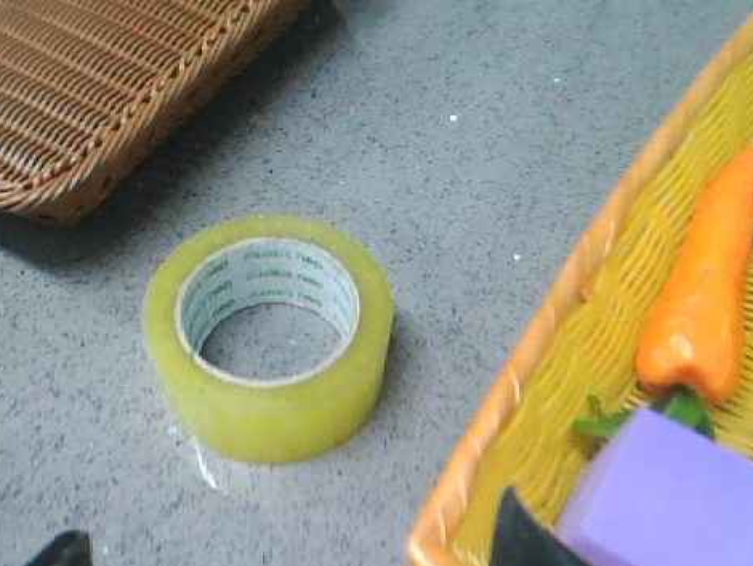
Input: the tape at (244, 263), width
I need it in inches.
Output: 4.1 inches
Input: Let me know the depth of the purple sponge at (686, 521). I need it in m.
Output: 0.263 meters
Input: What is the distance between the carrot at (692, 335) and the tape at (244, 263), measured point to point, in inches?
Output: 7.8 inches
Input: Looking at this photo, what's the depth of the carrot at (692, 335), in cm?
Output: 33.2 centimeters
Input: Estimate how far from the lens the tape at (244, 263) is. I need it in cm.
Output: 37.9 centimeters
